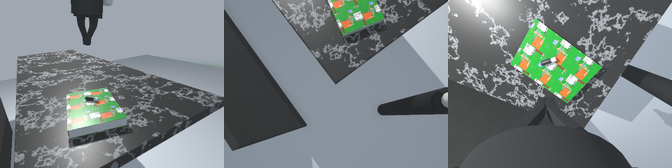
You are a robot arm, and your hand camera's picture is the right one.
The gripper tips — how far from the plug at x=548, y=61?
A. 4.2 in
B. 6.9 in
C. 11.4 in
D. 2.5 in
B.
